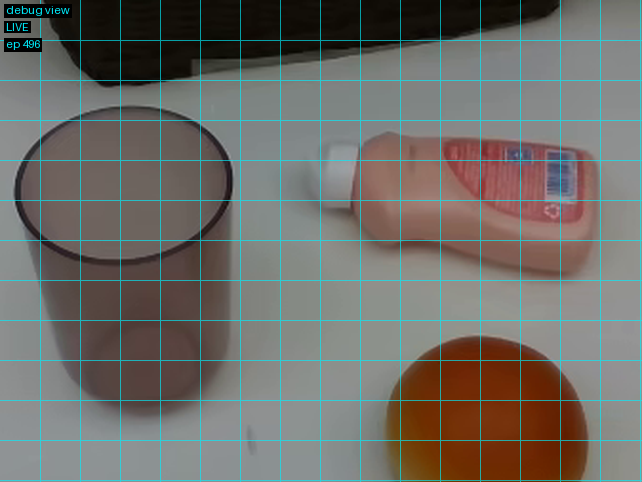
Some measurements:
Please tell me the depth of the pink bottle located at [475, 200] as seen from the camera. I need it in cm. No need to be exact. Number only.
46
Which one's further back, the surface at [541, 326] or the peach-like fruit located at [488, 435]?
surface at [541, 326]
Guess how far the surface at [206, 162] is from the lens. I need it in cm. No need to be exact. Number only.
38
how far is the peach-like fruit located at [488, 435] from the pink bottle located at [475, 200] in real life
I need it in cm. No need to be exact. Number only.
11
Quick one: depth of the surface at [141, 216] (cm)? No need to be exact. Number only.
39
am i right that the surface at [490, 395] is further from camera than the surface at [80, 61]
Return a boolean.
False
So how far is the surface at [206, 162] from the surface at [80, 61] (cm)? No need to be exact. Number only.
17
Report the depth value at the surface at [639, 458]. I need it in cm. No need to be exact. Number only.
42
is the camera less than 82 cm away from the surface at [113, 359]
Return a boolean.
True
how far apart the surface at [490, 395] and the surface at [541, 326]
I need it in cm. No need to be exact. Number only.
8
